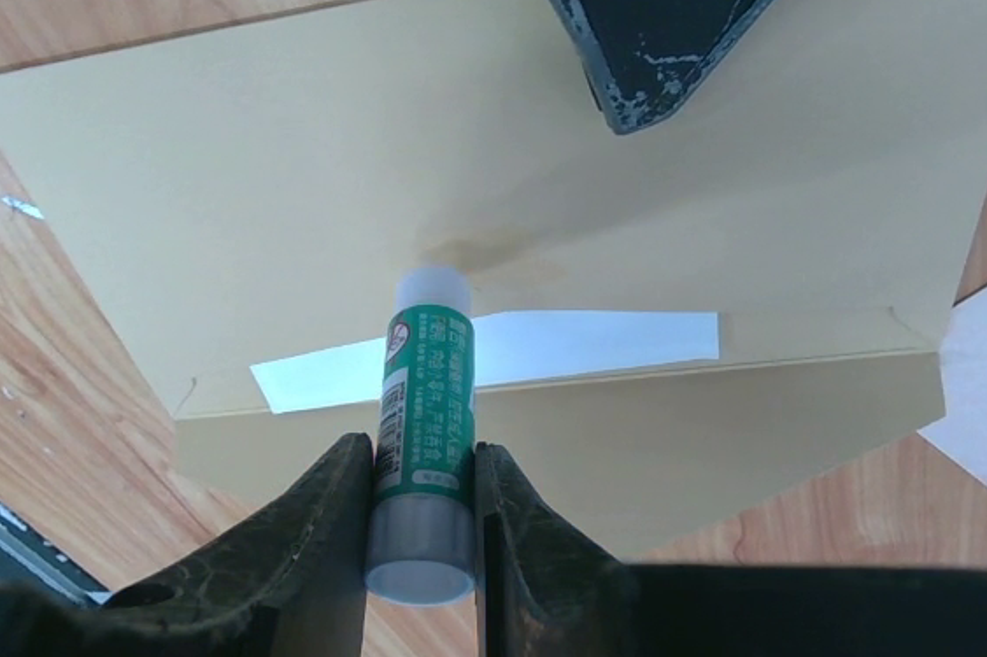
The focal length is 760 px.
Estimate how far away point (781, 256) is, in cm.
18.2
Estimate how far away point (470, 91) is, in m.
0.16
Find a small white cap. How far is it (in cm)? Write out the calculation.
Location: (419, 540)
Edges: (420, 494), (420, 605)
Size in pixels = 605 - 494 = 111 px
Actual size ≈ 1.9 cm
Distance from the camera = focal length × actual size / size in pixels = 760 × 1.9 / 111 = 13.0 cm
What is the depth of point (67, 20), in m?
0.15
